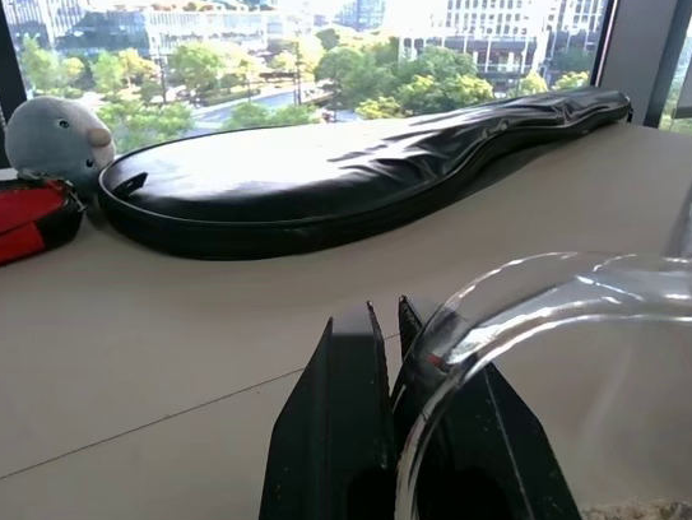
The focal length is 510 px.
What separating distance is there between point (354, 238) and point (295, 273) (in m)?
0.05

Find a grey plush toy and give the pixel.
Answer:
[59, 142]

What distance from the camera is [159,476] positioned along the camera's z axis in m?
0.14

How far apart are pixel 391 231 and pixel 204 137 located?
21.0 centimetres

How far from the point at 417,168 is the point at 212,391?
0.22 m

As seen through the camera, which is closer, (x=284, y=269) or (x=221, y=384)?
(x=221, y=384)

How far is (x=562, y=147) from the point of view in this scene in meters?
0.52

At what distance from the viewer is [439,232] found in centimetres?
31.4

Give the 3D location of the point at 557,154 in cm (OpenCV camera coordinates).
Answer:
(20.6, -10.2, 49.1)

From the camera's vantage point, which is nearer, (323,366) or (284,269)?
(323,366)

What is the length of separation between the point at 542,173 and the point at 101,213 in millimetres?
350

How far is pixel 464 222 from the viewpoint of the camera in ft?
1.09

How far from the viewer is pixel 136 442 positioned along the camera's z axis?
0.15 meters

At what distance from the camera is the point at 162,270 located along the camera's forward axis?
26.3 centimetres

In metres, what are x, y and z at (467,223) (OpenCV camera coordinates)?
(0.079, -0.023, 0.329)

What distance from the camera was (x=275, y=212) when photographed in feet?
0.93

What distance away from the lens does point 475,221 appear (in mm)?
334

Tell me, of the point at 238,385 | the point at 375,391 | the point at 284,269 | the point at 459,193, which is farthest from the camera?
the point at 459,193
